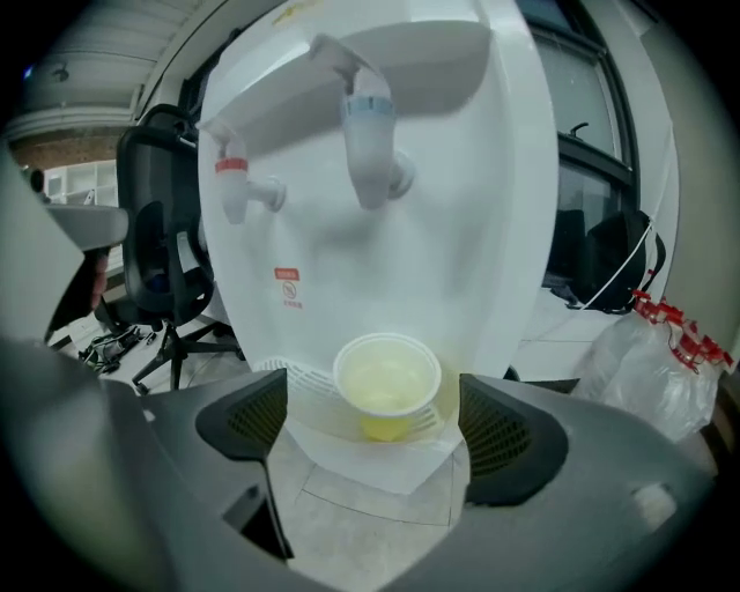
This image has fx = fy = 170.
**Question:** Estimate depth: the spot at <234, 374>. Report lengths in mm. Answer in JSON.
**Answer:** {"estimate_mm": 675}

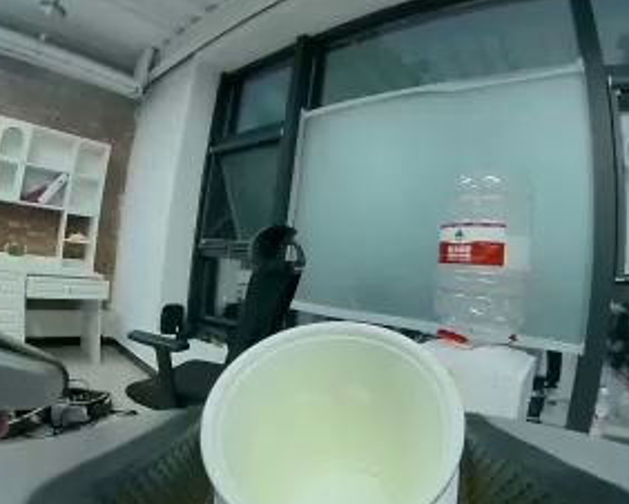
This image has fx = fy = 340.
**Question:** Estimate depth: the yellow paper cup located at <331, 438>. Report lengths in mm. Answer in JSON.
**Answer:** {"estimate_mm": 99}

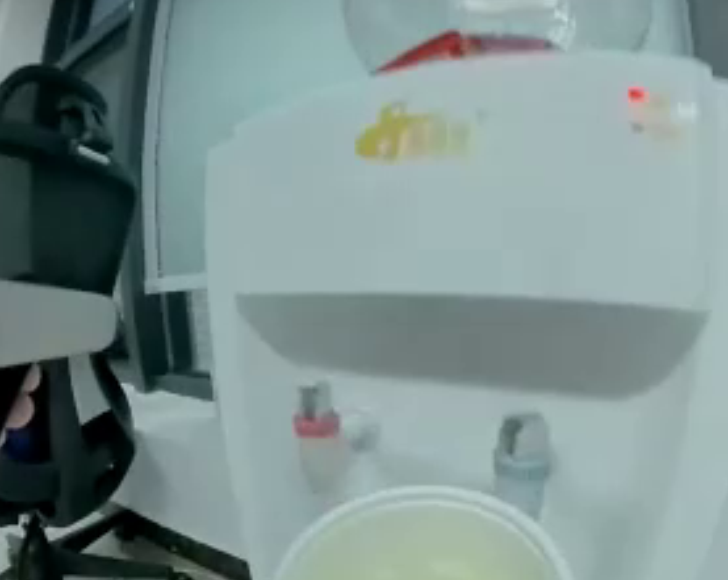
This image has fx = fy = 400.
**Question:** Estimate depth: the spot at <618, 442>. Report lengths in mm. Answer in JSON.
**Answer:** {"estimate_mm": 141}

